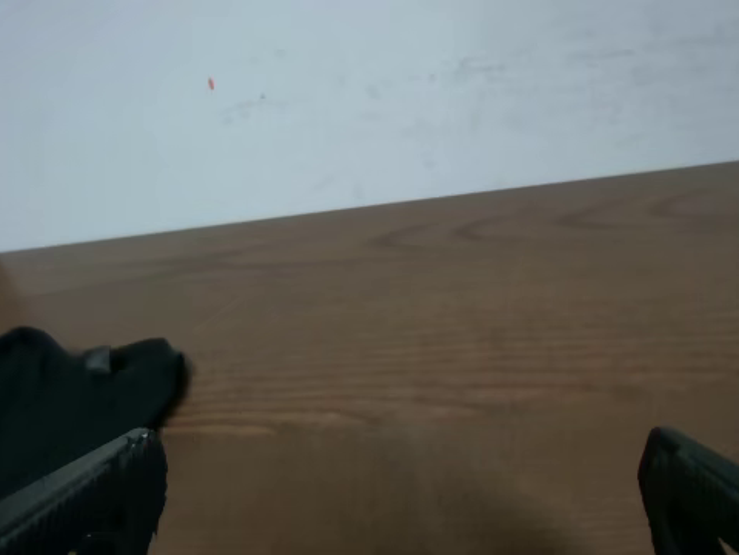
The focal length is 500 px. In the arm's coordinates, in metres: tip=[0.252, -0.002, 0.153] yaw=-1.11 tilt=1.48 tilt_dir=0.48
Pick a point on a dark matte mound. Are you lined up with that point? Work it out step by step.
Dark matte mound: at (22, 409)
Going straight down, the gripper lands: below the picture
Error right in the picture ≈ -0.268 m
Error up in the picture ≈ 0.173 m
Picture right, in the arm's axes = (cos(yaw), sin(yaw)) = (cos(-1.11), sin(-1.11)) = (0.445, -0.896)
Picture up, in the arm's axes = (-sin(yaw), cos(yaw)) = (0.896, 0.445)
Move = error right × picture right + error up × picture up = -0.268 × (0.445, -0.896) + 0.173 × (0.896, 0.445) = (0.036, 0.317) m
Target = tip + move = (0.252, -0.002) + (0.036, 0.317) = (0.288, 0.315) m
Length of the move = √(0.036² + 0.317²) = 0.319 m
Lined up (within 0.02 m)? 0.319 ≥ 0.02, so no
